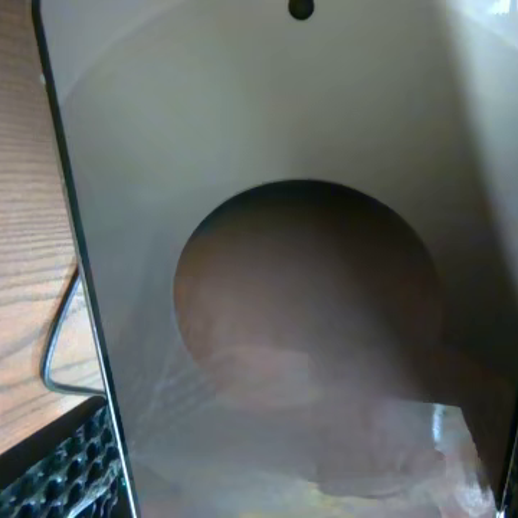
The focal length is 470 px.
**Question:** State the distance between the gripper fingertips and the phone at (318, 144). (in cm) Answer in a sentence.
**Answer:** The gap between the jaw tips and the phone at (318, 144) is about 5.7 centimeters.

